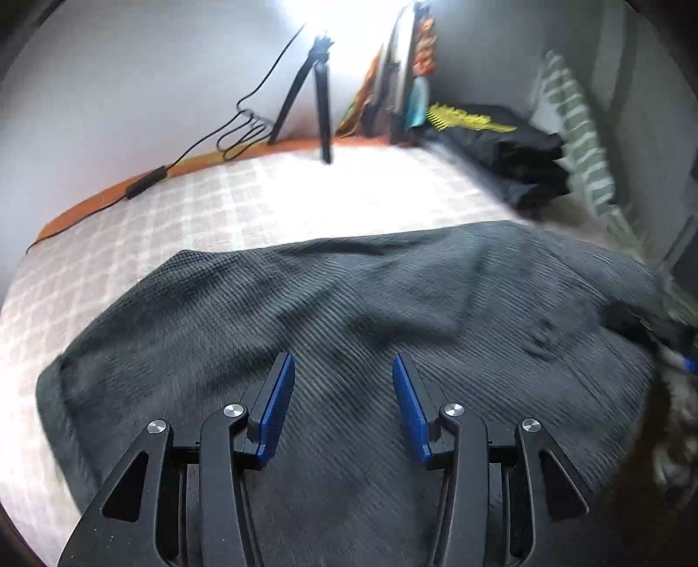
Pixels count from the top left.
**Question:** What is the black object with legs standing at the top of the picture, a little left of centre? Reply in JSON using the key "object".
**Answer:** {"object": "tripod"}

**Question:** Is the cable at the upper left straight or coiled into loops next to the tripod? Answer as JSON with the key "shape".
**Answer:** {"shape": "coiled into loops"}

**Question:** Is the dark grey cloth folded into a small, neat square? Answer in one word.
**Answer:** No

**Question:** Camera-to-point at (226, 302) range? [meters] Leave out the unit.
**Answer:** 0.144

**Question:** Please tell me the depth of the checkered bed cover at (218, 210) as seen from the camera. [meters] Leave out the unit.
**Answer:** 0.240

